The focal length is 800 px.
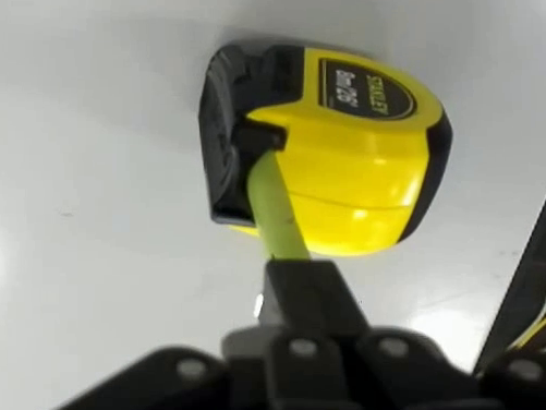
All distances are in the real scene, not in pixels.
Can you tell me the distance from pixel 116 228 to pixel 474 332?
6.64 inches

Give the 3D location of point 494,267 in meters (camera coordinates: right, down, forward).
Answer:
(0.094, 0.027, 0.363)

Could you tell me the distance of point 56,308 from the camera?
13.64 inches

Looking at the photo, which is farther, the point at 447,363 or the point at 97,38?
the point at 97,38

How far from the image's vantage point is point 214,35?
0.30 m

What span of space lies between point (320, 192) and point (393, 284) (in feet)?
0.38

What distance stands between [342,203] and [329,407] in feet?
0.51

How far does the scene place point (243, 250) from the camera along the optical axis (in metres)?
0.34

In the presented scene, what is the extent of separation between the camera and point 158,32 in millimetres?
295

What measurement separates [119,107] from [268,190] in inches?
3.95

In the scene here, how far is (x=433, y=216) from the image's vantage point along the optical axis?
347 mm

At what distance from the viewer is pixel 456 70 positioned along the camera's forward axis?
319 millimetres

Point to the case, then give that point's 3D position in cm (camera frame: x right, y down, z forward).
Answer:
[361,157], at (2.6, -1.5, 25.4)

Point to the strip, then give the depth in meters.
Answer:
(275, 208), 0.224 meters

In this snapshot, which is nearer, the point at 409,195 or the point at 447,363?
the point at 447,363

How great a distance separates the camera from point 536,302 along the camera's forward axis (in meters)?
1.70

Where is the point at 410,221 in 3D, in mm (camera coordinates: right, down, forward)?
(44, 6, 270)

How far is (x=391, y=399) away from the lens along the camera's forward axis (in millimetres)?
118

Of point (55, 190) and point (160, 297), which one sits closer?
point (55, 190)
